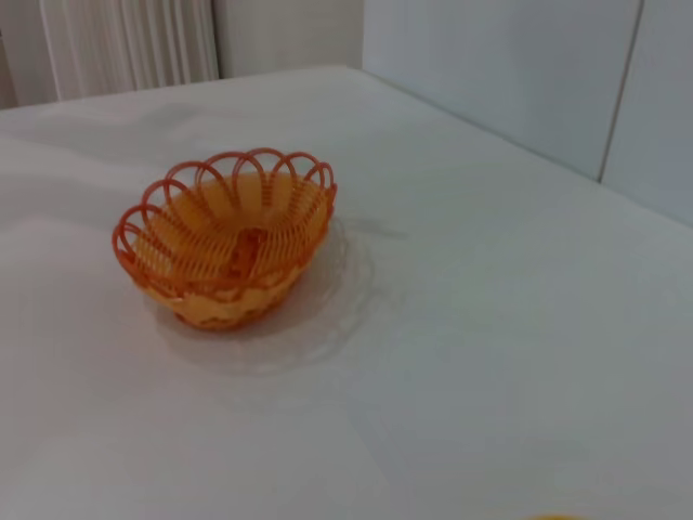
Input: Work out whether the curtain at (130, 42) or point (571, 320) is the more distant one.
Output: curtain at (130, 42)
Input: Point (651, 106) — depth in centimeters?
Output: 48.3
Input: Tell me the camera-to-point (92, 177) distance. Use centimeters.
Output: 54.5
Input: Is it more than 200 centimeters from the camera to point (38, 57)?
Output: No
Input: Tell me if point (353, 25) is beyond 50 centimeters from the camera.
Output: Yes
